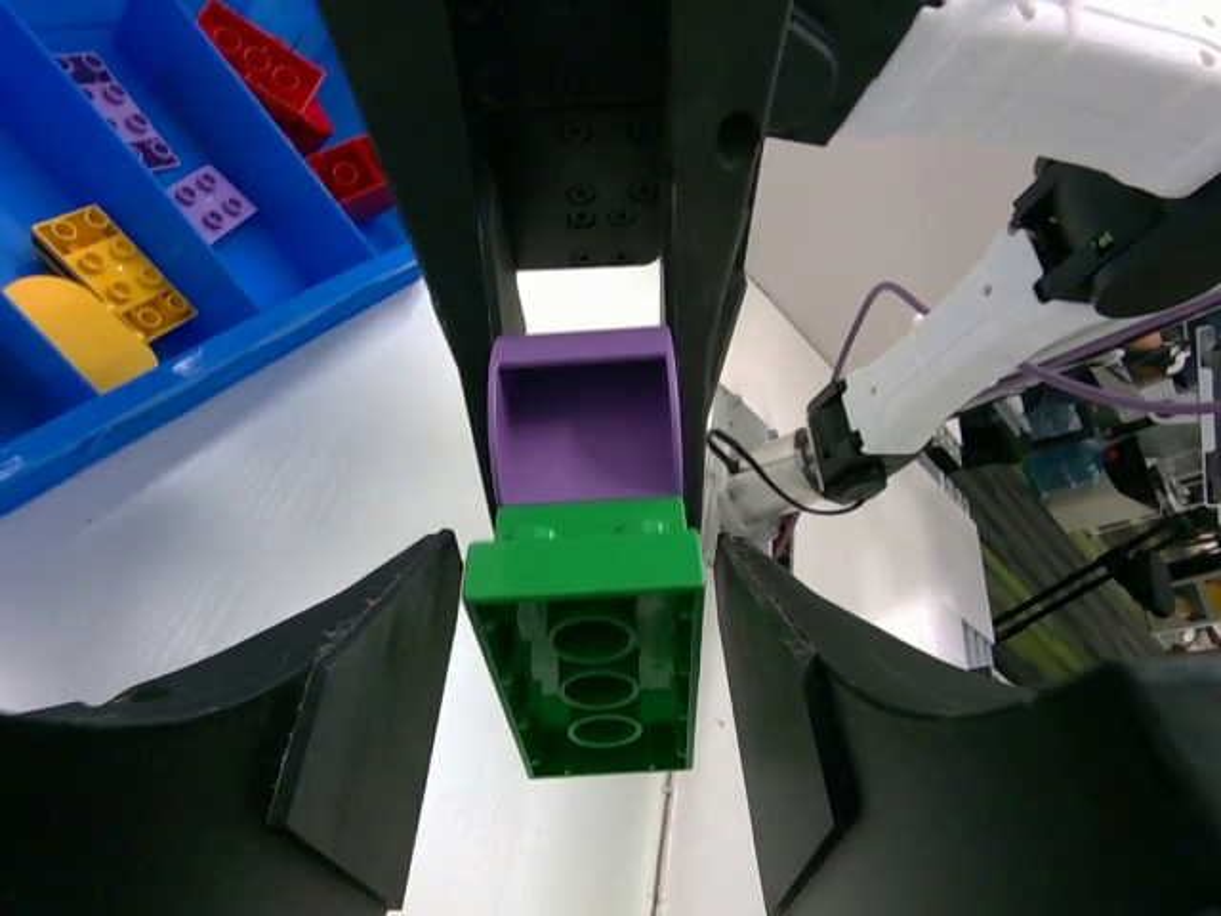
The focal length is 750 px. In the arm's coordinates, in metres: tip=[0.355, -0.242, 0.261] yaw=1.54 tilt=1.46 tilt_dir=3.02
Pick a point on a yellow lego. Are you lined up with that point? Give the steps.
Yellow lego: at (82, 243)
Spot straight below the gripper: (583, 552)
Gap right in the image ≈ -0.109 m
Gap up in the image ≈ 0.198 m
Image right, in the arm's axes = (cos(yaw), sin(yaw)) = (cos(1.54), sin(1.54)) = (0.031, 1.000)
Image up, in the arm's axes = (-sin(yaw), cos(yaw)) = (-1.000, 0.031)
Move = gap right * image right + gap up * image up = -0.109 * (0.031, 1.000) + 0.198 * (-1.000, 0.031) = (-0.201, -0.103) m
Target = tip + move = (0.355, -0.242) + (-0.201, -0.103) = (0.154, -0.345) m
Distance to move = sqrt((-0.201)^2 + (-0.103)^2) = 0.226 m
Lined up (within 0.02 m)? 0.226 >= 0.02, so no
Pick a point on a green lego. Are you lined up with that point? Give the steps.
Green lego: at (582, 596)
Spot straight below the gripper: (583, 552)
Gap right in the image ≈ -0.017 m
Gap up in the image ≈ -0.021 m
Image right, in the arm's axes = (cos(yaw), sin(yaw)) = (cos(1.54), sin(1.54)) = (0.031, 1.000)
Image up, in the arm's axes = (-sin(yaw), cos(yaw)) = (-1.000, 0.031)
Move = gap right * image right + gap up * image up = -0.017 * (0.031, 1.000) + (-0.021) * (-1.000, 0.031) = (0.020, -0.018) m
Target = tip + move = (0.355, -0.242) + (0.020, -0.018) = (0.375, -0.260) m
Distance to move = sqrt(0.020^2 + (-0.018)^2) = 0.027 m
Lined up (within 0.02 m)? 0.027 >= 0.02, so no
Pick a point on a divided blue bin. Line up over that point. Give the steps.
Divided blue bin: at (298, 268)
Spot straight below the gripper: (583, 552)
Gap right in the image ≈ -0.018 m
Gap up in the image ≈ 0.253 m
Image right, in the arm's axes = (cos(yaw), sin(yaw)) = (cos(1.54), sin(1.54)) = (0.031, 1.000)
Image up, in the arm's axes = (-sin(yaw), cos(yaw)) = (-1.000, 0.031)
Move = gap right * image right + gap up * image up = -0.018 * (0.031, 1.000) + 0.253 * (-1.000, 0.031) = (-0.254, -0.010) m
Target = tip + move = (0.355, -0.242) + (-0.254, -0.010) = (0.101, -0.252) m
Distance to move = sqrt((-0.254)^2 + (-0.010)^2) = 0.254 m
Lined up before moving (within 0.02 m)? 0.254 >= 0.02, so no
